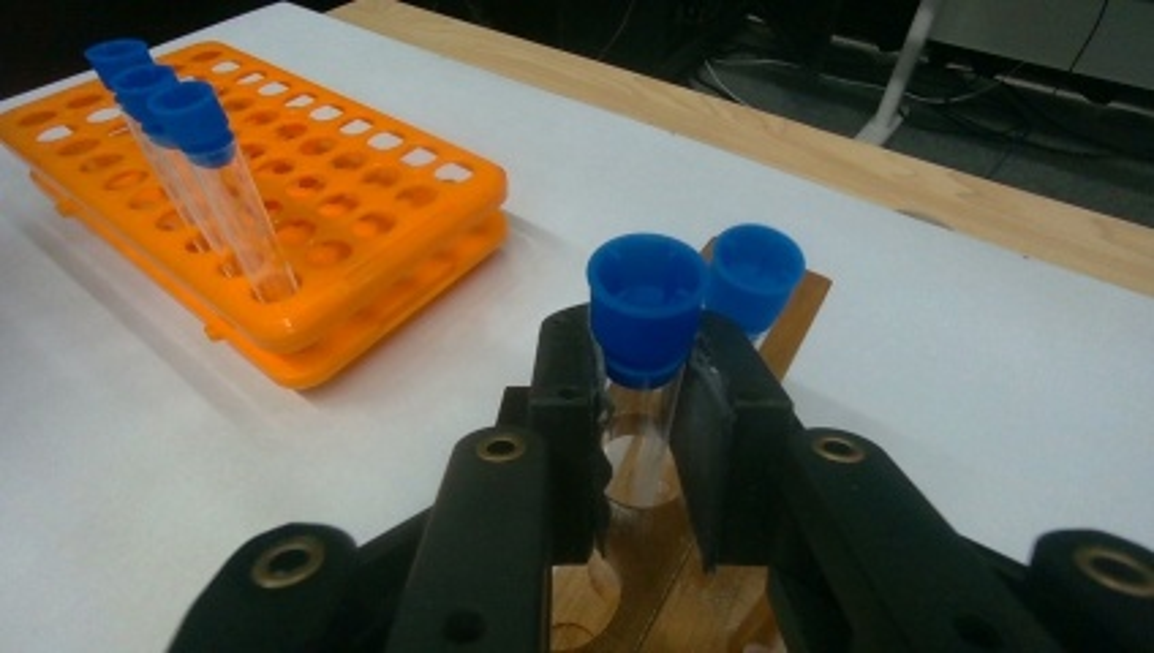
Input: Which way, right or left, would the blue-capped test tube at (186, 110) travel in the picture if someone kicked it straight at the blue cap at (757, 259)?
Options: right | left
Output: right
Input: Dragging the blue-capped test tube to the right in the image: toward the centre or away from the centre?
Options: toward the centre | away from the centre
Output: toward the centre
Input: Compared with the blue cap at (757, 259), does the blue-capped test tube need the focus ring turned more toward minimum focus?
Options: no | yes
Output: no
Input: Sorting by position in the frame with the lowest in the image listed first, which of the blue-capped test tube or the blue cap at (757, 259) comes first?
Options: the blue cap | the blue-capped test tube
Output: the blue cap
